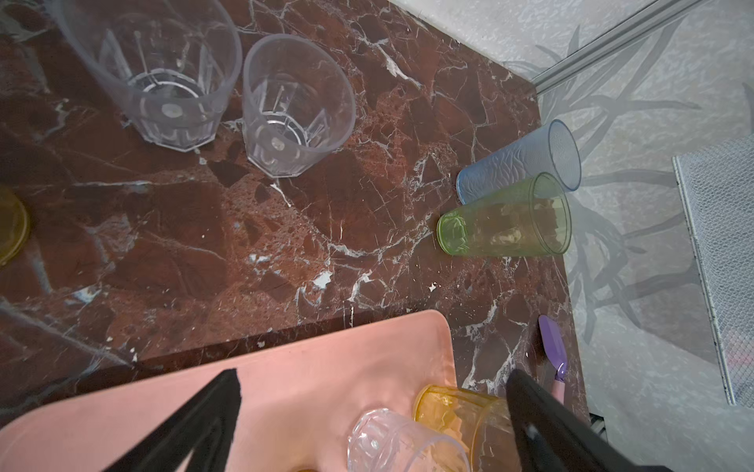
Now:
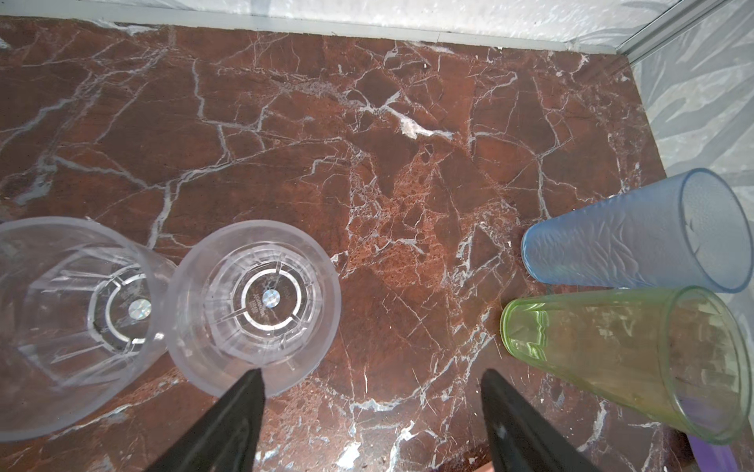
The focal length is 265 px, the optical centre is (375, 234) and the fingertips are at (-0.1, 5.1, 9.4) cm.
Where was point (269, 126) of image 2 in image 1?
[290, 18]
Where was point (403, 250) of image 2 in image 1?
[378, 150]
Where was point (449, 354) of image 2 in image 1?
[401, 233]
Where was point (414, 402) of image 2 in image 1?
[373, 258]
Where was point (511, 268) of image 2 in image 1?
[449, 191]
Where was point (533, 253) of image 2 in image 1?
[464, 183]
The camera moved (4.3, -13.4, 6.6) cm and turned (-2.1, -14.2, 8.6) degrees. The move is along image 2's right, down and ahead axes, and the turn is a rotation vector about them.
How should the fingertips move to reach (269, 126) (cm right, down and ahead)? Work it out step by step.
In image 1: (290, 18)
Lens distortion: small, but non-square pixels can throw off triangulation
Estimated depth ≈ 24.4 cm
Right of the camera ≈ -9.8 cm
Down from the camera ≈ -9.3 cm
Offset = (right, down, depth) − fingertips = (-9.8, -9.3, 24.4) − (-0.1, 5.1, 9.4) = (-9.7, -14.4, 15.0) cm
Would closing now pinch that exact spot? no
